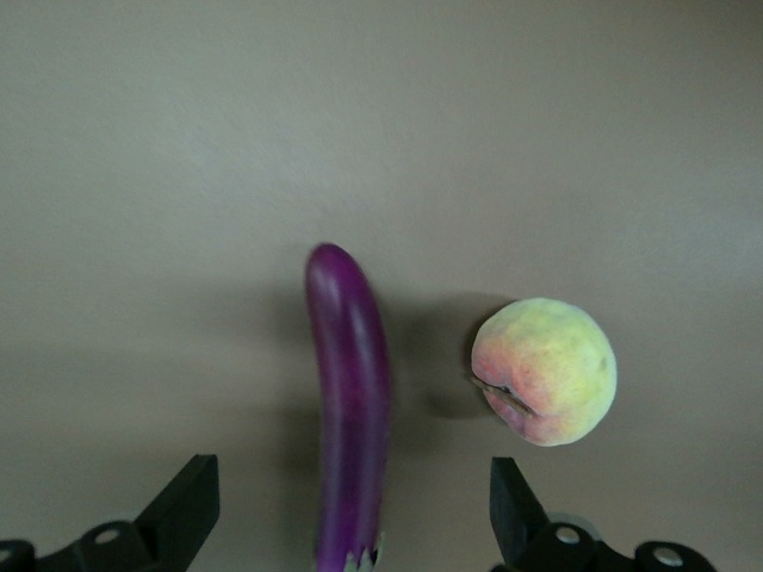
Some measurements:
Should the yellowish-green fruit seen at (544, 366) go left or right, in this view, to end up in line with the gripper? left
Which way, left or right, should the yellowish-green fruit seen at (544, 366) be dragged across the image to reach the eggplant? left
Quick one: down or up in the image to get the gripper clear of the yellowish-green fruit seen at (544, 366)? down
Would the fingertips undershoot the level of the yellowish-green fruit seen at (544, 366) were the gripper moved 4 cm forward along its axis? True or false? true
